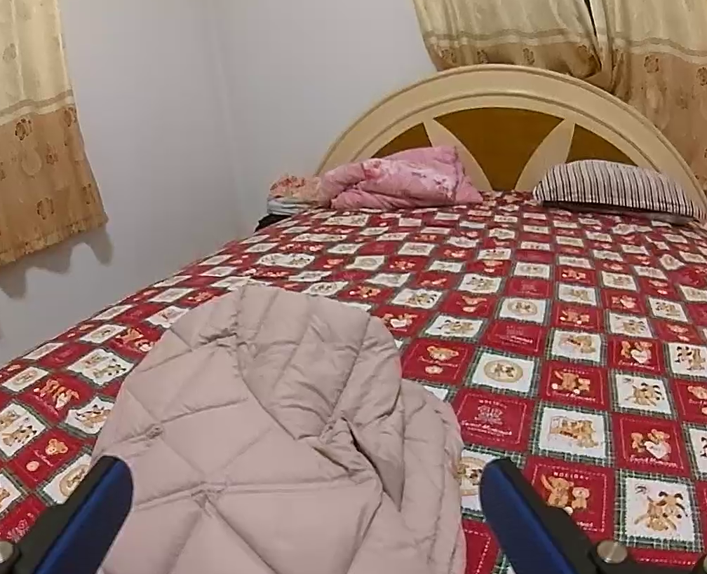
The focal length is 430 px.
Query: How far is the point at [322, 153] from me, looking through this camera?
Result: around 213.0 cm
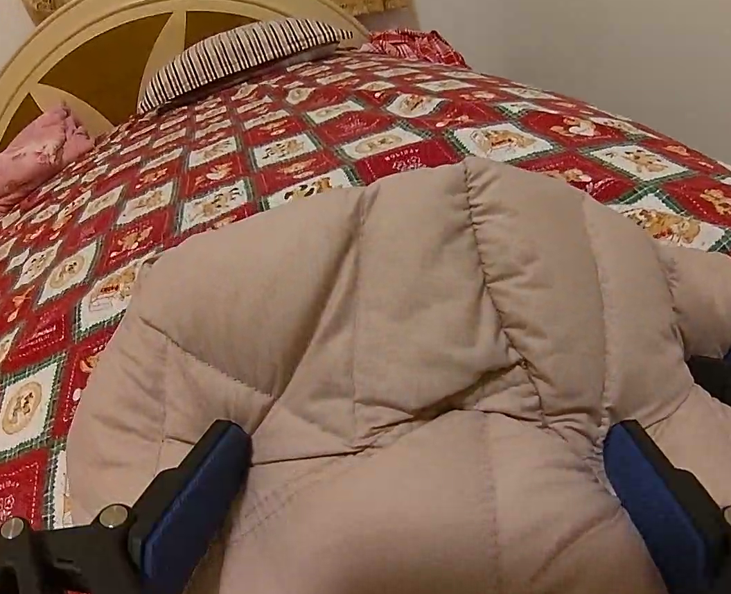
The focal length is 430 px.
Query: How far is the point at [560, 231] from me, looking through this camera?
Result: around 13.8 cm
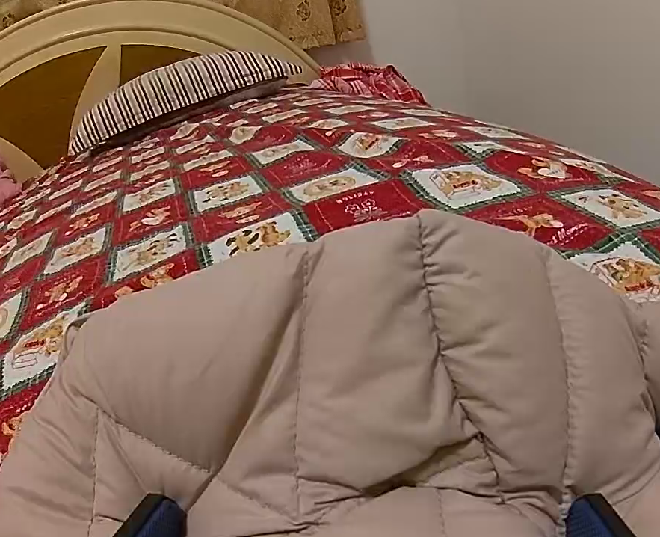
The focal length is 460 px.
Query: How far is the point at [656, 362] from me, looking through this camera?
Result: around 13.8 cm
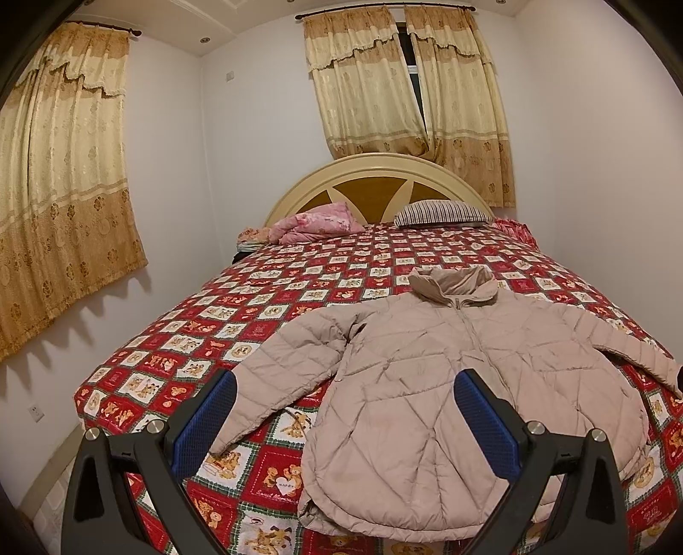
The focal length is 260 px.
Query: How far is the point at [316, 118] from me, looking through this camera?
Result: around 175.1 cm
